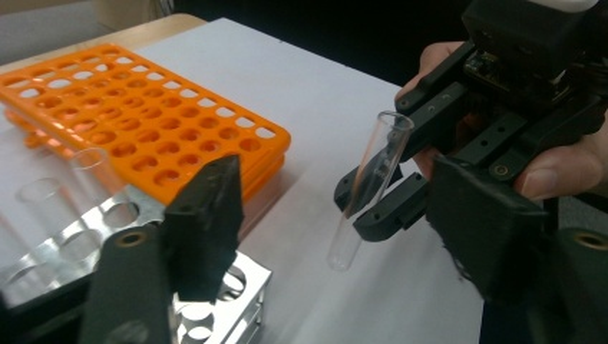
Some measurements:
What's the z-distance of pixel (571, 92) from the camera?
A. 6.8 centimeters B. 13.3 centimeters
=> B
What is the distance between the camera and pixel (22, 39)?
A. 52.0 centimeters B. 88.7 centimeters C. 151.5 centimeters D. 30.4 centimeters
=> C
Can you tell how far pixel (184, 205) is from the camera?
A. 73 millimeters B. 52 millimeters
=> A
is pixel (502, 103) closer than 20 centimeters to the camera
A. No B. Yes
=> B
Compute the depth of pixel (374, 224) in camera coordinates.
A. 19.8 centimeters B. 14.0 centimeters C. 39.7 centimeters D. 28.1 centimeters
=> B
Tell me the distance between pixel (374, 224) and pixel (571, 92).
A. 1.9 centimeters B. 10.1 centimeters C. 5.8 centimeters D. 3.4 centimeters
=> B
